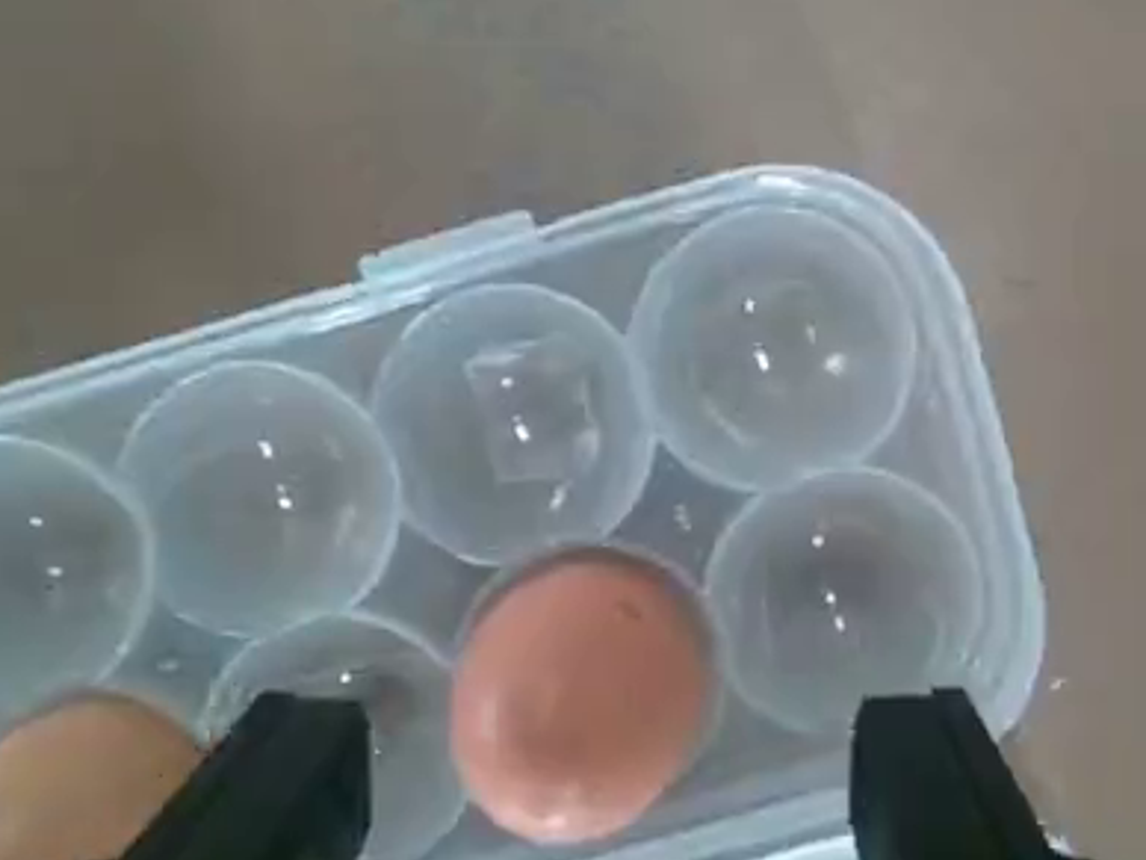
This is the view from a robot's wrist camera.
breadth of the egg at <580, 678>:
5 cm
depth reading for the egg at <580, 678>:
19 cm
